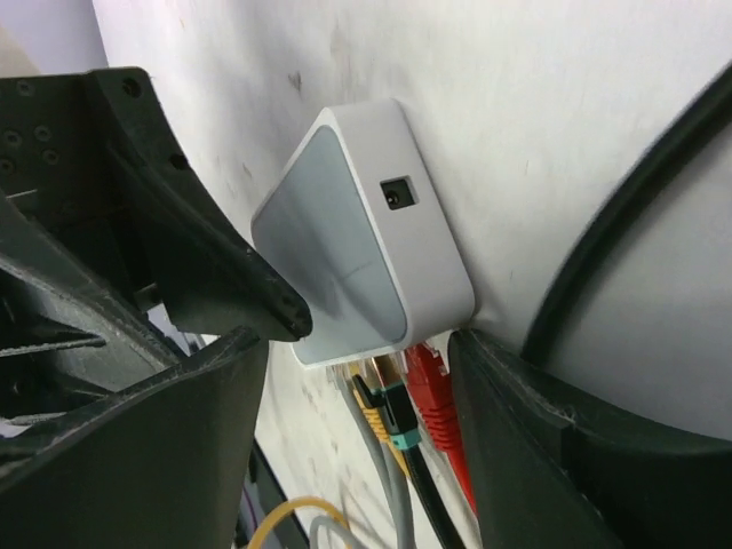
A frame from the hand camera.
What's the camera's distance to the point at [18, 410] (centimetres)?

15.6 centimetres.

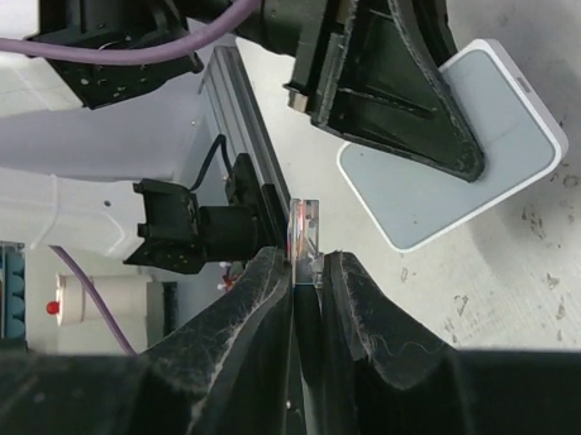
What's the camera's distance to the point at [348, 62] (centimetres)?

26.2 centimetres.

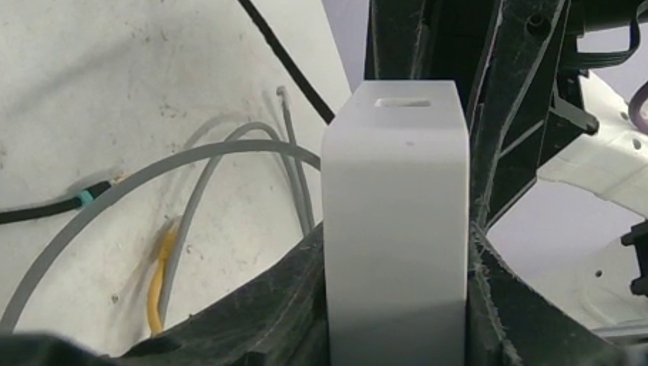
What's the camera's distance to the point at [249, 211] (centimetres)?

54.5 centimetres.

